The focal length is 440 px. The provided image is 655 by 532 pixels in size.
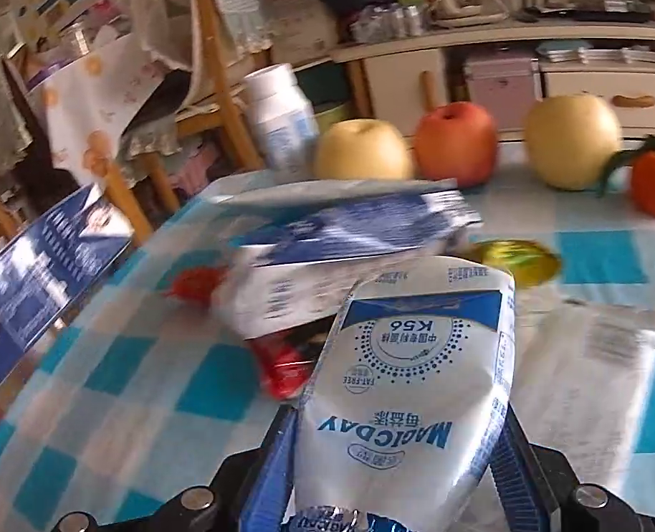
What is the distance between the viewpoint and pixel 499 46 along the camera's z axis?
1.189 m

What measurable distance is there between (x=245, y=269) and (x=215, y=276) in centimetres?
11.8

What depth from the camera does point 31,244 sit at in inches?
5.96

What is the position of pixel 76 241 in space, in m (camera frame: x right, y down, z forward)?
(-0.106, -0.012, 0.163)

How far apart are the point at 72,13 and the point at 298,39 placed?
4.888 ft

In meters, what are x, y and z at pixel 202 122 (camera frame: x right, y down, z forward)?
(-0.422, -0.475, 1.364)

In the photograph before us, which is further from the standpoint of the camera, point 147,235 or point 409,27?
point 147,235

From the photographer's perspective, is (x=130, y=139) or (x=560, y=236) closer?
(x=560, y=236)

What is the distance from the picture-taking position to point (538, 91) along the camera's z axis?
1.119 m

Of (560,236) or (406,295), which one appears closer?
(406,295)

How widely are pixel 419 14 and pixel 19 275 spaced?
1.342m

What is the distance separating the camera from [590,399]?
15.0cm

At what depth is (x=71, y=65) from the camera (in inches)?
43.88

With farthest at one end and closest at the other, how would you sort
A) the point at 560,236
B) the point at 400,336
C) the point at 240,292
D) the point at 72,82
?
the point at 72,82 → the point at 560,236 → the point at 240,292 → the point at 400,336

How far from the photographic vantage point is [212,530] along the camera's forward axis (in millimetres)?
71

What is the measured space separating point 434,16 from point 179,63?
0.796 metres

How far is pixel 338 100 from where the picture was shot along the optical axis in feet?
4.854

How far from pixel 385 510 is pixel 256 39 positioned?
4.886 ft

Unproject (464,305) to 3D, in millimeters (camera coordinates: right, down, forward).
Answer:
(39, 11, 122)

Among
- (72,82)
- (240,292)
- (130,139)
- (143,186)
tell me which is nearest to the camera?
(240,292)

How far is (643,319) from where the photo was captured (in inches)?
6.85

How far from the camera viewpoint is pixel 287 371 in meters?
0.228

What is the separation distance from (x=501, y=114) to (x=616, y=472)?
4.170 ft
